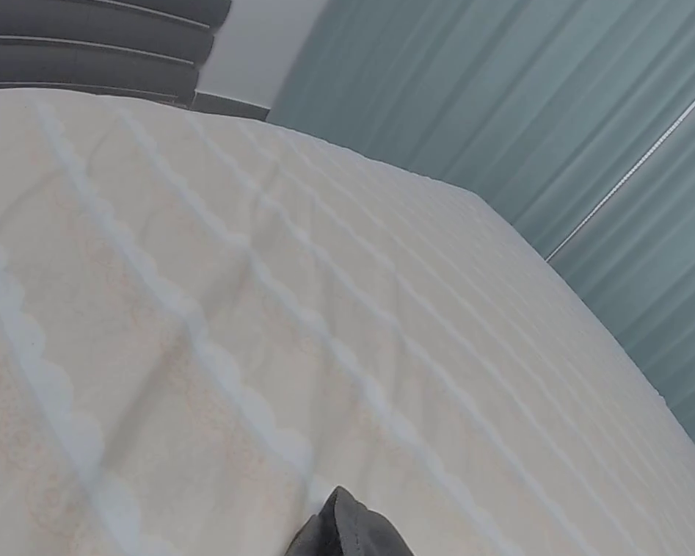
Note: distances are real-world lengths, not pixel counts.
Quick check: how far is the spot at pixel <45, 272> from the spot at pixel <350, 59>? Approximately 197.8 cm
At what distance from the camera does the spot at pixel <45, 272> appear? Approximately 16.3 cm
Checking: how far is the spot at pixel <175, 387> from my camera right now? Approximately 15.4 cm
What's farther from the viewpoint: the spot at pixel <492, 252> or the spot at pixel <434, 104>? The spot at pixel <434, 104>
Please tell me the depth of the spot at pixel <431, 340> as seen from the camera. Approximately 31.6 cm
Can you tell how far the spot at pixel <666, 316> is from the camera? Approximately 115.9 cm
